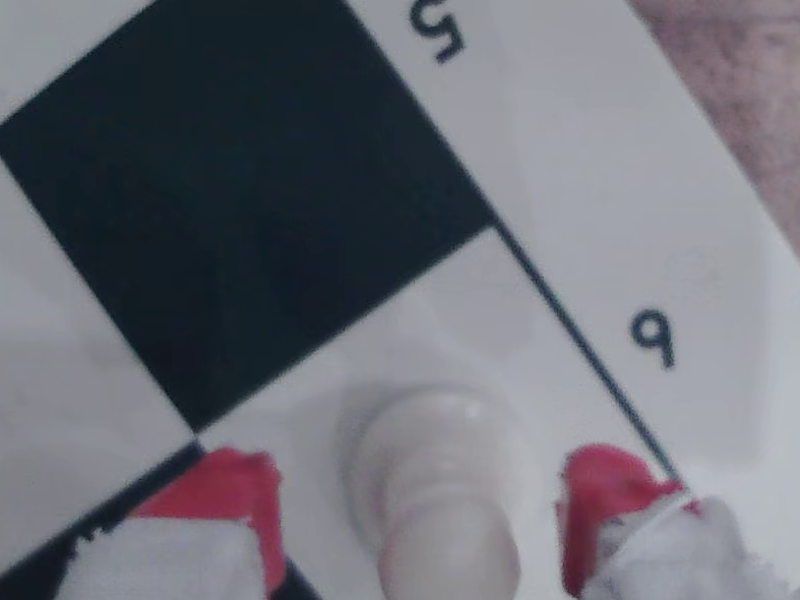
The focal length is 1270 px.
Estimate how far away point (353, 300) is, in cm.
11.9
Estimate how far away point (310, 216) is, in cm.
11.8
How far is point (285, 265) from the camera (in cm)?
11.9
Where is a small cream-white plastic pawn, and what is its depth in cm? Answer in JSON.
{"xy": [436, 502], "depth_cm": 10.0}
